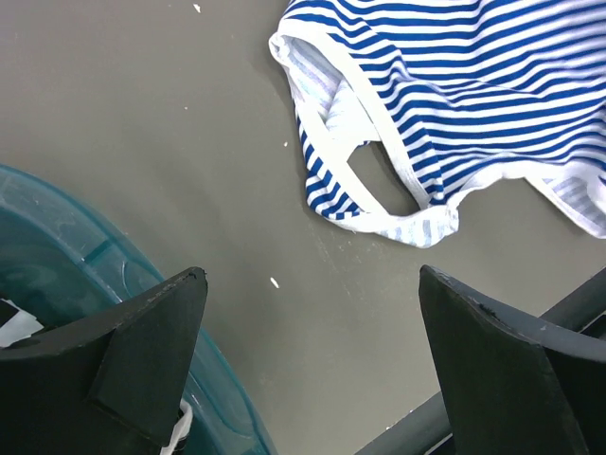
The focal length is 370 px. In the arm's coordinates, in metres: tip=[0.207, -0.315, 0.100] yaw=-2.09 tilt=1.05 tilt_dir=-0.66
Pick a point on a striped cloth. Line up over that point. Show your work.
Striped cloth: pixel (483, 92)
Spot straight below the gripper: (279, 280)
Gap right in the image ≈ 0.132 m
Gap up in the image ≈ 0.125 m
Image right, in the arm's axes = (cos(yaw), sin(yaw)) = (cos(-2.09), sin(-2.09)) = (-0.496, -0.868)
Image up, in the arm's axes = (-sin(yaw), cos(yaw)) = (0.868, -0.496)
Move = gap right × image right + gap up × image up = 0.132 × (-0.496, -0.868) + 0.125 × (0.868, -0.496) = (0.043, -0.177) m
Goal = tip + move = (0.207, -0.315) + (0.043, -0.177) = (0.250, -0.492) m
Distance to move = √(0.043² + (-0.177)²) = 0.182 m
Lined up already (within 0.02 m)? 0.182 ≥ 0.02, so no
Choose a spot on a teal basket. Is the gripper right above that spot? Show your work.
Teal basket: pixel (68, 265)
Spot straight below the gripper: (279, 280)
Gap right in the image ≈ -0.092 m
Gap up in the image ≈ 0.004 m
Image right, in the arm's axes = (cos(yaw), sin(yaw)) = (cos(-2.09), sin(-2.09)) = (-0.496, -0.868)
Image up, in the arm's axes = (-sin(yaw), cos(yaw)) = (0.868, -0.496)
Move = gap right × image right + gap up × image up = -0.092 × (-0.496, -0.868) + 0.004 × (0.868, -0.496) = (0.049, 0.078) m
Goal = tip + move = (0.207, -0.315) + (0.049, 0.078) = (0.256, -0.237) m
Distance to move = √(0.049² + 0.078²) = 0.092 m
Lined up (within 0.02 m)? 0.092 ≥ 0.02, so no
